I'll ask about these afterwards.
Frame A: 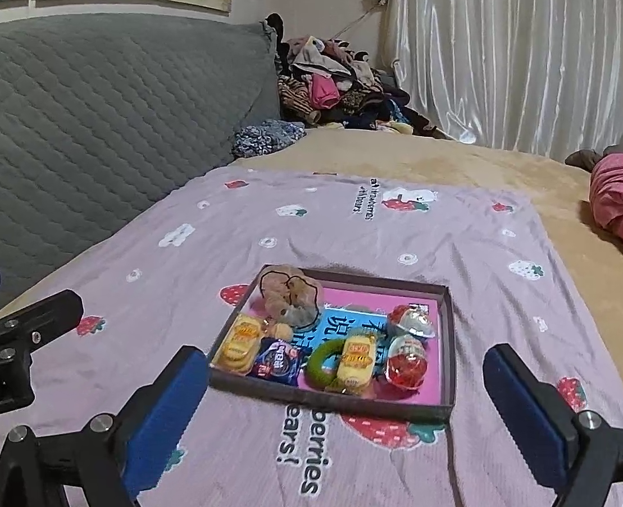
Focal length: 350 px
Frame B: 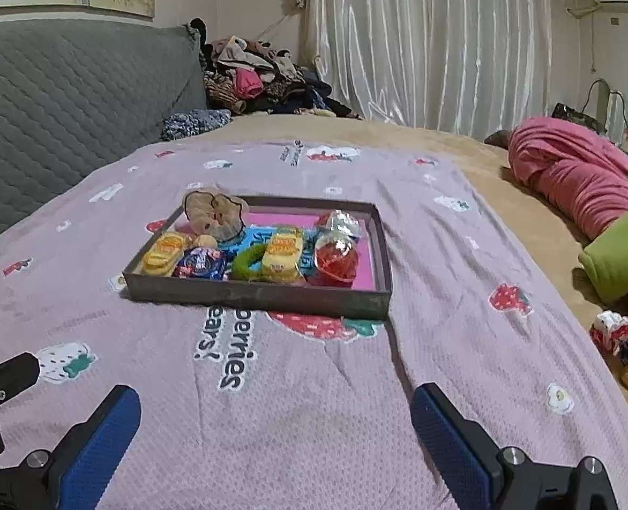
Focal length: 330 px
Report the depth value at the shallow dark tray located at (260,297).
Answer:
33.7 centimeters
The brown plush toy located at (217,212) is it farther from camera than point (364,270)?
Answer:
yes
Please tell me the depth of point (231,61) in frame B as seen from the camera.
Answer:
174.8 centimeters
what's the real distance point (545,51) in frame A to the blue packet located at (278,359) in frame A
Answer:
284.6 centimeters
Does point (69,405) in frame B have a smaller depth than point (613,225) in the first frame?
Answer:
yes
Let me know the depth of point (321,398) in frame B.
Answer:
23.6 centimeters
